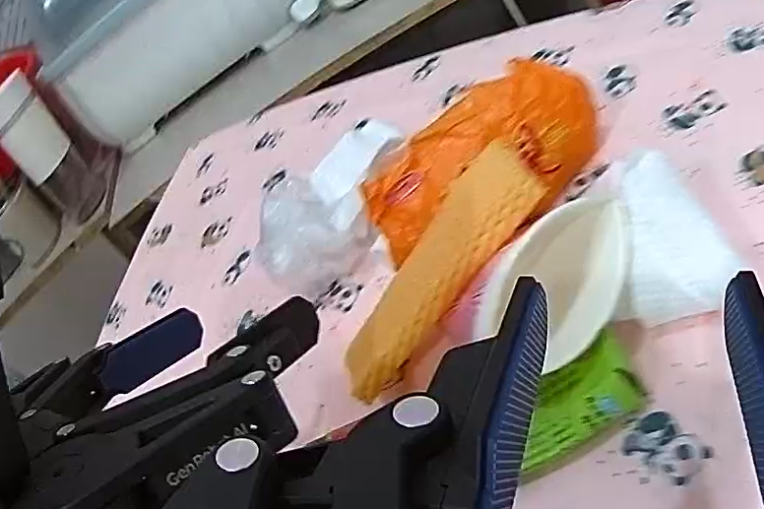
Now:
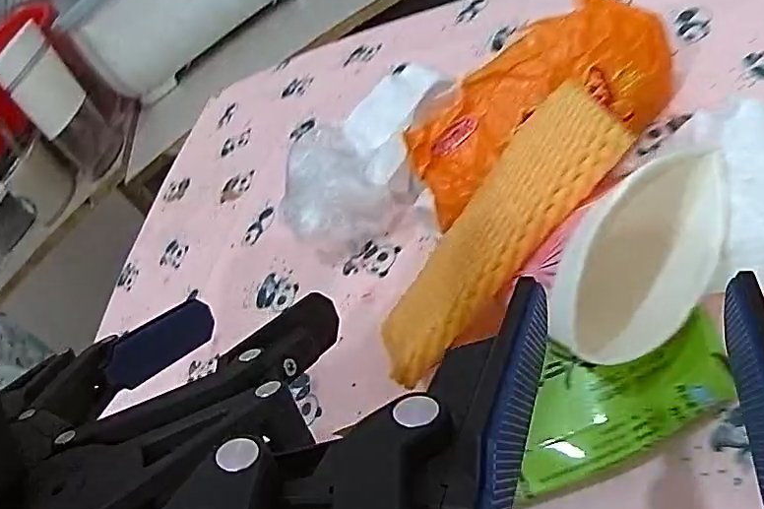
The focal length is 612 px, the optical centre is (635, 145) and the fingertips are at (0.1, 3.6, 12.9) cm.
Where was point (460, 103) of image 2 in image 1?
[407, 160]
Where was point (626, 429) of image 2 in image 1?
[547, 435]
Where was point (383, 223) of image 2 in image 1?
[346, 265]
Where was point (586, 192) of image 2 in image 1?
[507, 235]
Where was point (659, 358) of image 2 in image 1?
[572, 375]
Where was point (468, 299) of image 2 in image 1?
[413, 327]
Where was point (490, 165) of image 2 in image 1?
[434, 213]
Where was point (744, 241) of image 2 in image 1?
[644, 274]
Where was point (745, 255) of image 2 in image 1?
[645, 286]
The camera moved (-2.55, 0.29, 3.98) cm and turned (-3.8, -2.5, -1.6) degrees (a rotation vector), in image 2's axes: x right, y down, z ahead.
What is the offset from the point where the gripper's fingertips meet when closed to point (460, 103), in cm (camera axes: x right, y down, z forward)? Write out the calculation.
Match in image 1: (407, 160)
Lens distortion: too large to triangulate
Depth ~ 26.7 cm
Right of the camera ~ -7.9 cm
Down from the camera ~ -1.9 cm
Offset = (right, down, depth) - fingertips = (-7.9, -1.9, 26.7) - (0.1, 3.6, 12.9) = (-8.0, -5.5, 13.8) cm
Would closing now pinch that exact spot? no
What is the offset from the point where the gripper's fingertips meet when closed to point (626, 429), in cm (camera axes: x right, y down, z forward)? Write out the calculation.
Match in image 1: (547, 435)
Lens distortion: too large to triangulate
Depth ~ 19.8 cm
Right of the camera ~ -0.3 cm
Down from the camera ~ 10.0 cm
Offset = (right, down, depth) - fingertips = (-0.3, 10.0, 19.8) - (0.1, 3.6, 12.9) = (-0.4, 6.4, 6.9) cm
Would closing now pinch that exact spot? no
